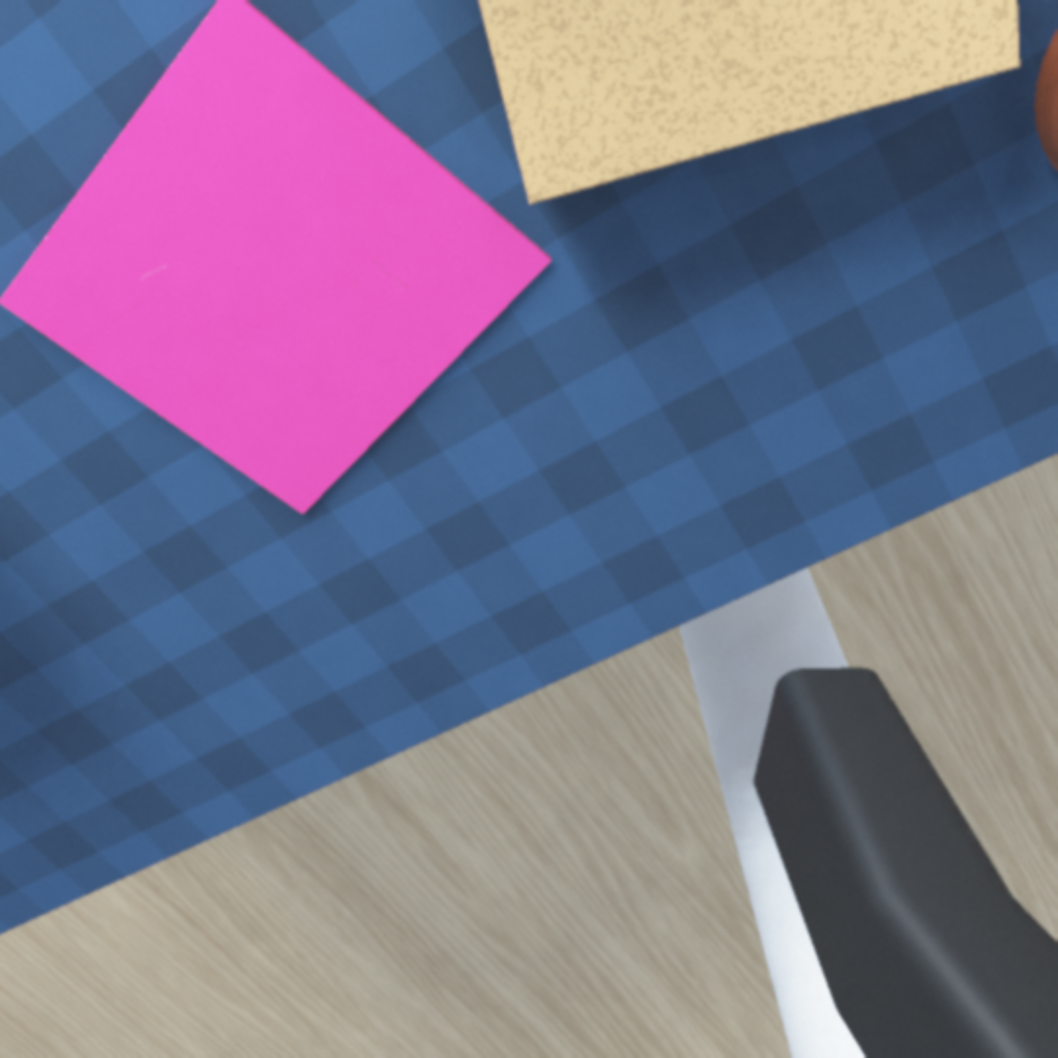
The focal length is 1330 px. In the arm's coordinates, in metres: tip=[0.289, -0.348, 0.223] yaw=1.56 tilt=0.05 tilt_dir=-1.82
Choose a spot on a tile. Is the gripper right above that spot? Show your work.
Tile: at (271, 259)
Where the gripper would land: (388, 59)
Gap right in the picture ≈ -0.030 m
Gap up in the picture ≈ -0.052 m
Picture right, in the arm's axes = (cos(yaw), sin(yaw)) = (cos(1.56), sin(1.56)) = (0.011, 1.000)
Picture up, in the arm's axes = (-sin(yaw), cos(yaw)) = (-1.000, 0.011)
Move = gap right · picture right + gap up · picture up = -0.030 · (0.011, 1.000) + (-0.052) · (-1.000, 0.011) = (0.052, -0.031) m
Goal = tip + move = (0.289, -0.348) + (0.052, -0.031) = (0.341, -0.379) m
Distance to move = √(0.052² + (-0.031)²) = 0.061 m
Lined up (within 0.02 m)? 0.061 ≥ 0.02, so no
